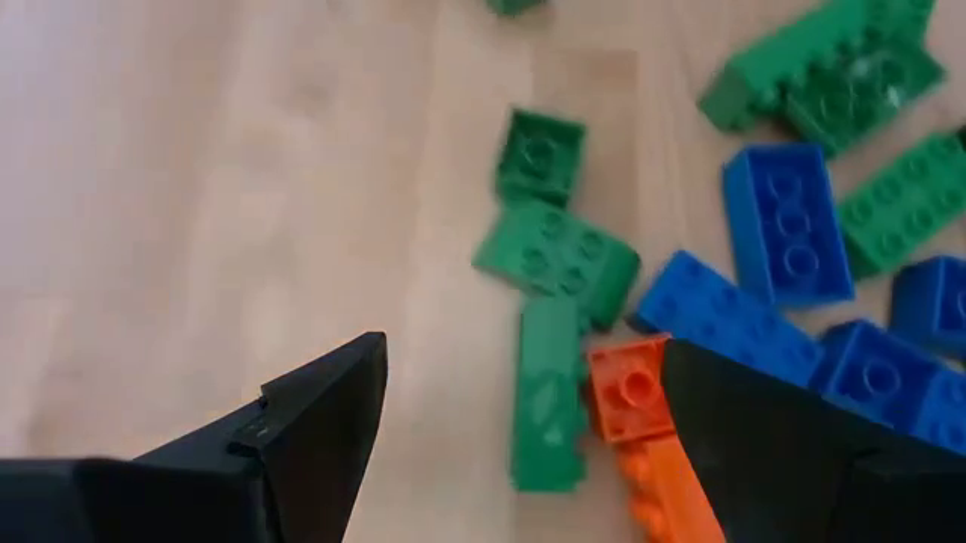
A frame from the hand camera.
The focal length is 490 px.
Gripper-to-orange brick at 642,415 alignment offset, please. 4.4 centimetres right, 4.8 centimetres down.
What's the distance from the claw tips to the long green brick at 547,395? 5.8 centimetres.
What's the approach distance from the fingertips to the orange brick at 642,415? 4.6 centimetres.
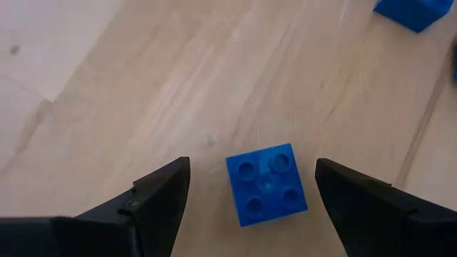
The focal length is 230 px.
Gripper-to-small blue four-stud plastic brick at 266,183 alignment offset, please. 0.7 centimetres right, 0.5 centimetres down.
